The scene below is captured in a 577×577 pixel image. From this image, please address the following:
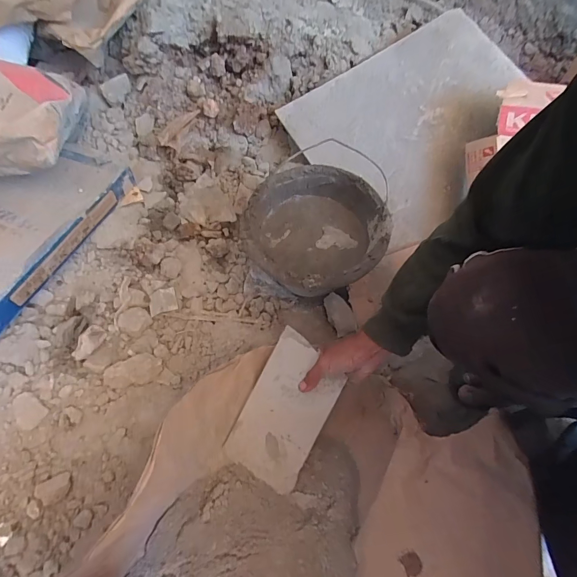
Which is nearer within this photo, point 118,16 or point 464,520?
point 464,520

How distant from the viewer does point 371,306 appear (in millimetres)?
718

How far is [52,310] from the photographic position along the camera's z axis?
25.85 inches

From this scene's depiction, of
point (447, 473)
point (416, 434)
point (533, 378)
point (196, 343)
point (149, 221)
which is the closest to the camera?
point (533, 378)

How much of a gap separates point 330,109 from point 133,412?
72.8 cm

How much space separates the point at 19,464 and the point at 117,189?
51.4 centimetres

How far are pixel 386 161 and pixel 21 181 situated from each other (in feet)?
2.466

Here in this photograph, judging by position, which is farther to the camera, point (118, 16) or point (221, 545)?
point (118, 16)

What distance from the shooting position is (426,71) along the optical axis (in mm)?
812

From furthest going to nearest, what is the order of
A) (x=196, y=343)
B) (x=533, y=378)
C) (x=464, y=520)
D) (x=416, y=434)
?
(x=196, y=343), (x=416, y=434), (x=464, y=520), (x=533, y=378)

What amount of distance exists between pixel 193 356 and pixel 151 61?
0.698 meters

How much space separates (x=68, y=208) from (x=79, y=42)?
384 mm

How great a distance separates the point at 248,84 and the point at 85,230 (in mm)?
488

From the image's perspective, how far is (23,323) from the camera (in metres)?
0.630

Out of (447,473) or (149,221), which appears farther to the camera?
(149,221)

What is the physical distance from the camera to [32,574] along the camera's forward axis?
0.501 m

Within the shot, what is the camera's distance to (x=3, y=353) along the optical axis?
0.603 meters

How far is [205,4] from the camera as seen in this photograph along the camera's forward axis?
84.4cm

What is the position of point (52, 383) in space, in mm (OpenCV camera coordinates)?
(-388, 156, 587)

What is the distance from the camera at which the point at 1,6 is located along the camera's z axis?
724mm

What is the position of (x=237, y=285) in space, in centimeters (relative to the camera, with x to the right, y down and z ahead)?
(-10.4, -0.5, 72.5)

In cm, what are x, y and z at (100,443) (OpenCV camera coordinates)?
(-30.0, 24.8, 57.2)

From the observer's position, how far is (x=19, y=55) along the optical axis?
848 mm
